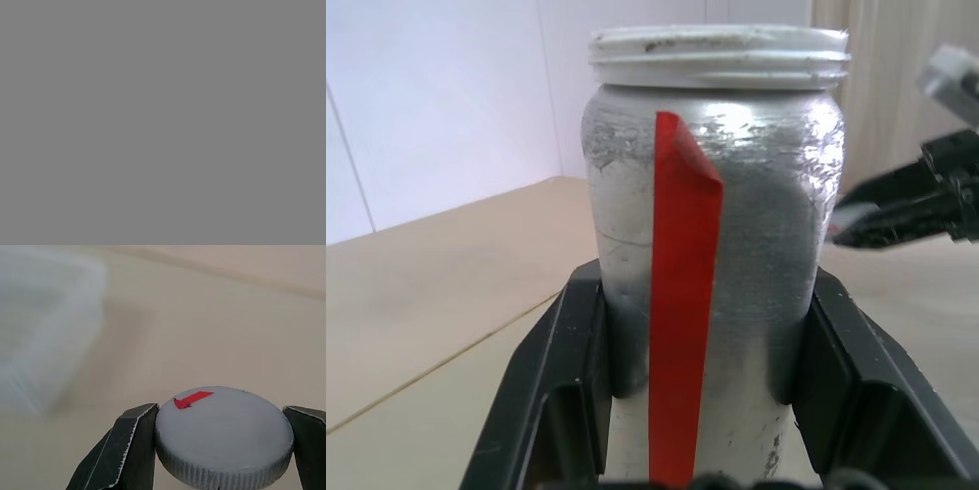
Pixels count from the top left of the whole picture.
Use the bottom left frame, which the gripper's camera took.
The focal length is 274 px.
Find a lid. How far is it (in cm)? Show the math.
Pixel: (224, 437)
Edge pixels: (156, 426), (291, 455)
Size in the image = √((291 − 156)² + (455 − 426)²) = 138 px
Actual size ≈ 4.4 cm
Distance = focal length × actual size ÷ size in the image = 274 × 4.4 ÷ 138 = 8.7 cm
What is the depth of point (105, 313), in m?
0.22
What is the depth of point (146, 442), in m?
0.08
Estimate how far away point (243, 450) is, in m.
0.08
